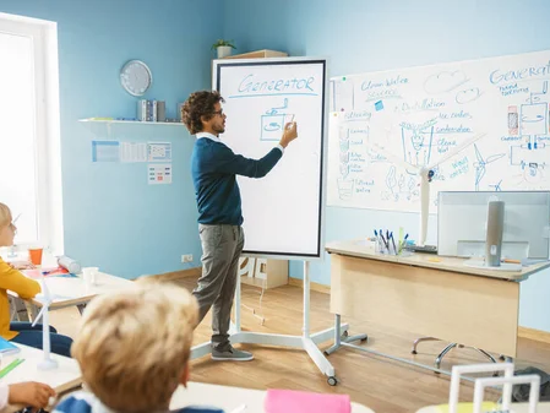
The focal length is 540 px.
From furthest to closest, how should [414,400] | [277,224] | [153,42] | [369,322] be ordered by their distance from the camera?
[153,42], [369,322], [277,224], [414,400]

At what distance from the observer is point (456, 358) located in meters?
3.53

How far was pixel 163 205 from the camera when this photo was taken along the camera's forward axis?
18.4ft

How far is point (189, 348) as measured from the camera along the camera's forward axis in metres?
0.95

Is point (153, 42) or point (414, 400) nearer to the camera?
point (414, 400)

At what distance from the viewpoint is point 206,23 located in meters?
5.88

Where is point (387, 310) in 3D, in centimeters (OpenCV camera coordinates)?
(68, 63, 330)

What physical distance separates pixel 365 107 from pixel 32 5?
9.81ft

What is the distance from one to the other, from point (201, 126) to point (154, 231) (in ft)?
8.54

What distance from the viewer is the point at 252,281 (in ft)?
18.1

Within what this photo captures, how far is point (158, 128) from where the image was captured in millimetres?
5434

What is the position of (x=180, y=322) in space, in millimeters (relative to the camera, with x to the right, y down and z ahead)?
(-164, 203, 928)

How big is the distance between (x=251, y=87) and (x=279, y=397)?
2.43 meters

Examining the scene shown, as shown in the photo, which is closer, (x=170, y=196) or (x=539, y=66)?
(x=539, y=66)

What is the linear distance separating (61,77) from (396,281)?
11.1ft

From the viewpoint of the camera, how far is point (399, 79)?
4.56m

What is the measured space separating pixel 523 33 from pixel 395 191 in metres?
1.52

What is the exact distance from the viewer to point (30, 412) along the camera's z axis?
1763 mm

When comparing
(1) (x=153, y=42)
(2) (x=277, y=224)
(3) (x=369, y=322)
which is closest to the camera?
(2) (x=277, y=224)

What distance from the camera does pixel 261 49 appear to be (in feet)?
18.5

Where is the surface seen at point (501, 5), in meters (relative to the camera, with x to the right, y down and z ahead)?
(1.64, -1.46, 3.99)

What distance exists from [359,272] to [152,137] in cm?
288
